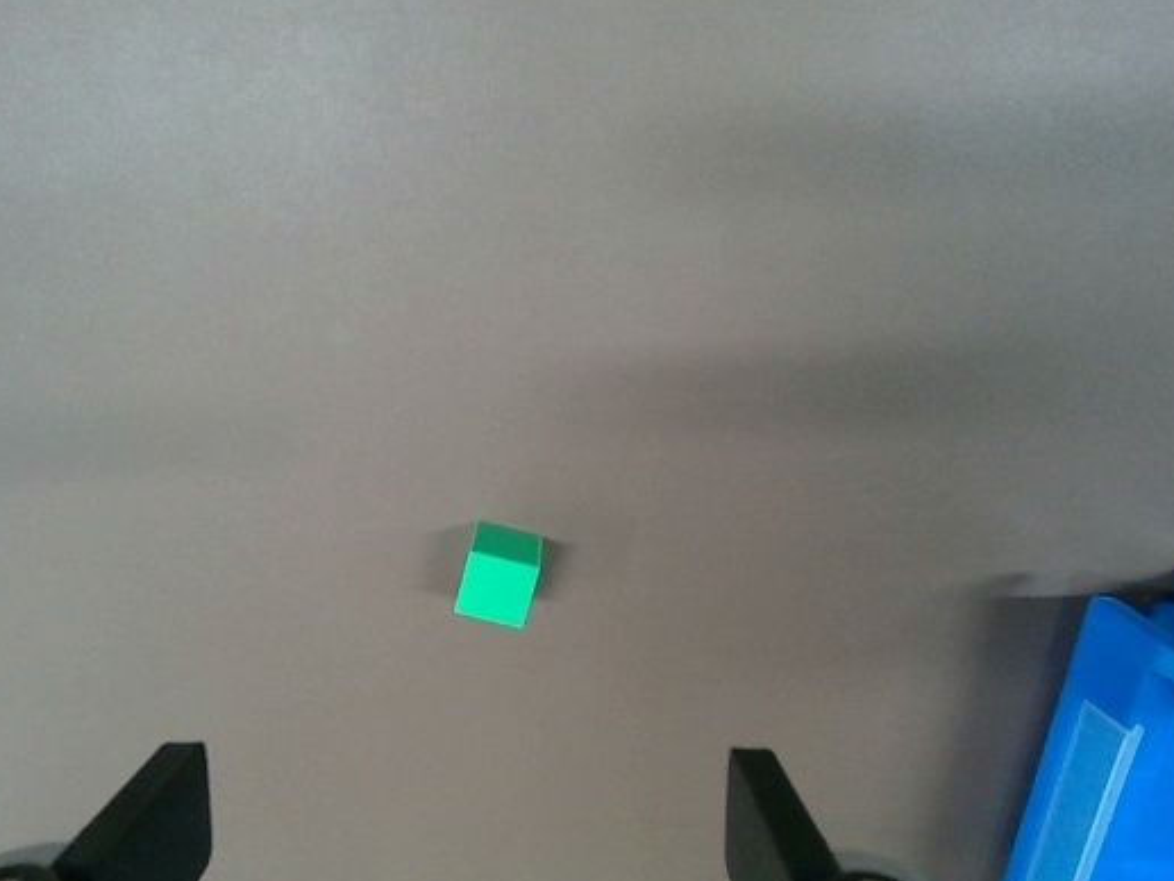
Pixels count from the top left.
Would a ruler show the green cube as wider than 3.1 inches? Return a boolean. False
